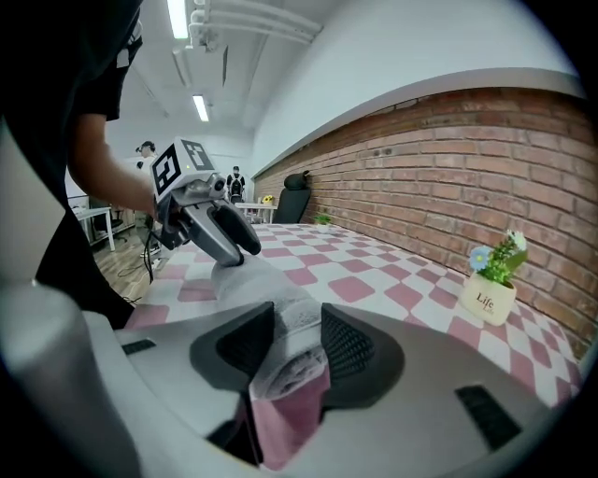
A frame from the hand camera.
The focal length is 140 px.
Which of the surface at (363, 212) or the surface at (273, 258) is the shorter distance from the camera?

The surface at (273, 258).

How far away does the surface at (230, 150) sit from the point where this was shot? Roughly is fine.

353 cm.

Compute the norm of the vector from the surface at (230, 150) to the surface at (363, 212). Roughly is fine.

438 cm.

I want to know how far the surface at (220, 135) is from the camera. Roughly is fine.

326 cm.

How far away from the viewer does the surface at (380, 206) sit? Roughly is fine.

64 cm.

